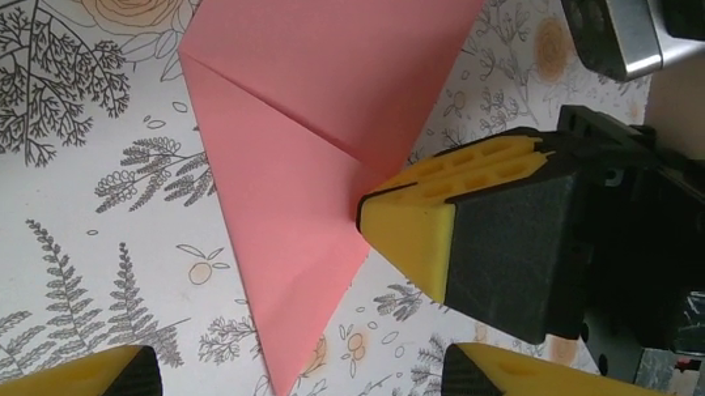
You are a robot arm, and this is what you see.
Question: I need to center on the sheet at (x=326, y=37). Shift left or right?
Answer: right

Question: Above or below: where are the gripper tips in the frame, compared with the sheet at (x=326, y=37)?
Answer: below

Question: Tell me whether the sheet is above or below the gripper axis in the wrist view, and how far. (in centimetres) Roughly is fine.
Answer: 4 up

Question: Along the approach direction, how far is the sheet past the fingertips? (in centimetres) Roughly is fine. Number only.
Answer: 13

